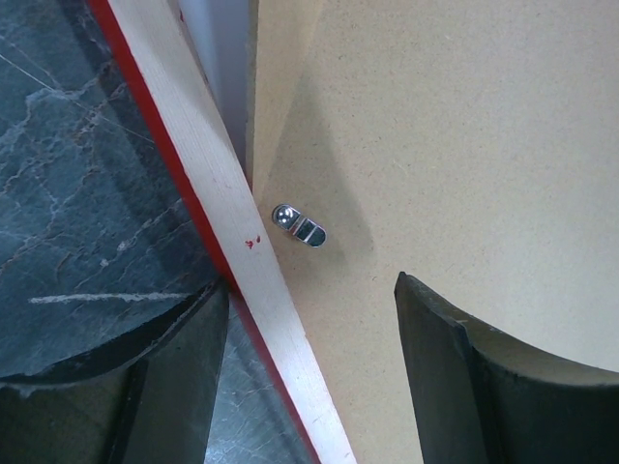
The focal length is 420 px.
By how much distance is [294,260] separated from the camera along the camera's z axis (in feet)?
0.505

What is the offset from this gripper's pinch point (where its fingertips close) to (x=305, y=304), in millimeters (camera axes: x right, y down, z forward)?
(-3, 9, 13)

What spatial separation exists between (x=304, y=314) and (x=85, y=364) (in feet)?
0.316

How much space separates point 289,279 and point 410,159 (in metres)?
0.066

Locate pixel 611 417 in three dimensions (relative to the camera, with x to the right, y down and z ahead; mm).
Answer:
(34, 21, 45)

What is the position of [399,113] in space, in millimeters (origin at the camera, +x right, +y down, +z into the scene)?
(33, -44, 154)

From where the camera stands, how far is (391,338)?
0.195m

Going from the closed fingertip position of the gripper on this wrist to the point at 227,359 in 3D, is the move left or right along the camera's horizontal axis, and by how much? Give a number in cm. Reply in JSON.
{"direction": "left", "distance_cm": 3.3}

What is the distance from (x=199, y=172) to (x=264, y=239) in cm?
3.1

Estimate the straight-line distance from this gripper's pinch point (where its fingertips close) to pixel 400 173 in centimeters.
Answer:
5.6

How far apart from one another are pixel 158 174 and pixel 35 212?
34mm

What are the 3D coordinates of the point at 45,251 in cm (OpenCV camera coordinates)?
(-7.4, 0.6, 11.8)

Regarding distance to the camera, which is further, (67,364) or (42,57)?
(42,57)

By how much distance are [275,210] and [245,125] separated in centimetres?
3.0

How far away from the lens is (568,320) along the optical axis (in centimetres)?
26.3

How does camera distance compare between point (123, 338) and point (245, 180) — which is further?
point (245, 180)

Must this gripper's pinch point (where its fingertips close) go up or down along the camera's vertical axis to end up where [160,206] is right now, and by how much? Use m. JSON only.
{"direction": "up", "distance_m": 0.027}

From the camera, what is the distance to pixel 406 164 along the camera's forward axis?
0.163 meters

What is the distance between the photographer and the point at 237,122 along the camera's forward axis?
0.131 metres

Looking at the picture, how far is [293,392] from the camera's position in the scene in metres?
0.171

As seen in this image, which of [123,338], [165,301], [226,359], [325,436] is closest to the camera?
[123,338]

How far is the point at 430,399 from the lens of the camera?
0.105 meters

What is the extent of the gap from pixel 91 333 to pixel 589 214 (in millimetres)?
251

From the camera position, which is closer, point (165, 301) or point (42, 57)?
point (42, 57)

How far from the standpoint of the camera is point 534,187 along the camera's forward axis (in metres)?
0.201

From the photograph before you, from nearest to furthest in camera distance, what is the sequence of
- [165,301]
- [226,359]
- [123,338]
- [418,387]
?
[123,338], [418,387], [165,301], [226,359]

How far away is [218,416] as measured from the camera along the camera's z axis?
0.169 m
